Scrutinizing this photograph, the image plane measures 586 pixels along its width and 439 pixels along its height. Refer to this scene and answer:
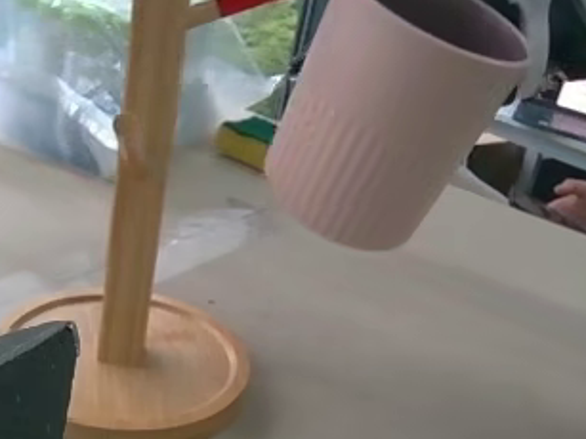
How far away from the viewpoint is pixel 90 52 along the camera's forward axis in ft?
1.931

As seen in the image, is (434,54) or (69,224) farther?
(69,224)

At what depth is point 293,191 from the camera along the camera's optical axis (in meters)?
0.359

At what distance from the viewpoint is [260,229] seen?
1.895ft

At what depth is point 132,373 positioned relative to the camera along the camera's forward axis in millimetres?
344

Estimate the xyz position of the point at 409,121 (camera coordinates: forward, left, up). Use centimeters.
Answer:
(31.9, -4.8, 4.0)

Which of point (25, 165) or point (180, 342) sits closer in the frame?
point (180, 342)

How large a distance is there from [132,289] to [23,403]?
268 mm

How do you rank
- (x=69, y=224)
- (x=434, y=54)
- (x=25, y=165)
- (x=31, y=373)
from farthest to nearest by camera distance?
(x=25, y=165) > (x=69, y=224) > (x=434, y=54) > (x=31, y=373)

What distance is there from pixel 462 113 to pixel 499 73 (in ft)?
0.069

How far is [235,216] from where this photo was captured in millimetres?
593

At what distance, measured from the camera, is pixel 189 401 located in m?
0.332

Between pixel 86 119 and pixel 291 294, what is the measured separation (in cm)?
23.0

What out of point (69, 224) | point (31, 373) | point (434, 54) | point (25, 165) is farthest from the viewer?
point (25, 165)

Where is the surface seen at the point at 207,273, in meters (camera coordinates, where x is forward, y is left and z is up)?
(0.483, 0.055, -0.035)

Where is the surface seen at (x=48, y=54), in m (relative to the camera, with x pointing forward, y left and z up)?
(0.591, 0.188, 0.126)

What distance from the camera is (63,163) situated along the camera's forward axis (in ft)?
2.006

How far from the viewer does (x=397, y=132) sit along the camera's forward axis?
0.322 meters

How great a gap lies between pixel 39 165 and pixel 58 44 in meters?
0.093

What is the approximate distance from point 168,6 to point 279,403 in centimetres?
18.9

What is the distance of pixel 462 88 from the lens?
0.311 meters

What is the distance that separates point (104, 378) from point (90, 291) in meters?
0.076

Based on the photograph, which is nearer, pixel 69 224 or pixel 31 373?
pixel 31 373
